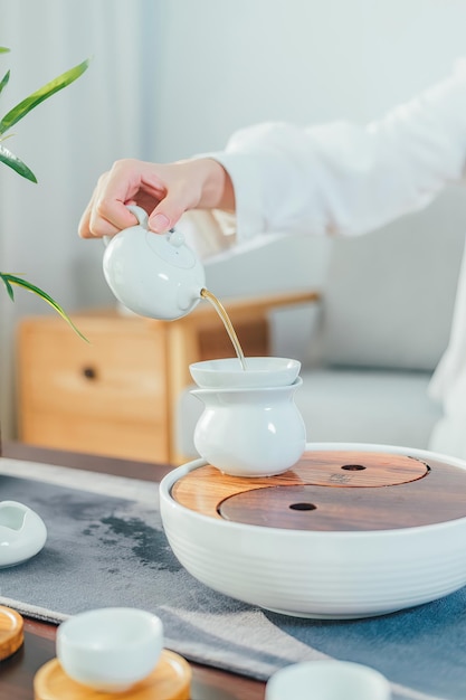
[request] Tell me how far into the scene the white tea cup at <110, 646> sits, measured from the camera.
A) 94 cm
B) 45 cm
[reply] A
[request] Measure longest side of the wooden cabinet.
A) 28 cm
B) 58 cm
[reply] B
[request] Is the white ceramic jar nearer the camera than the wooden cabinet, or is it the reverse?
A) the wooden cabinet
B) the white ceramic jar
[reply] B
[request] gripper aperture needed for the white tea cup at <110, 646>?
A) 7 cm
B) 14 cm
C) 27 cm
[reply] A
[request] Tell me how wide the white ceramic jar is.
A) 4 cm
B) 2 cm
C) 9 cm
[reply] C
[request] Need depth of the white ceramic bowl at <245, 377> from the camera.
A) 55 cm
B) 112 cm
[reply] B
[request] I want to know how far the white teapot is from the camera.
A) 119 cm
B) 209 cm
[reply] A
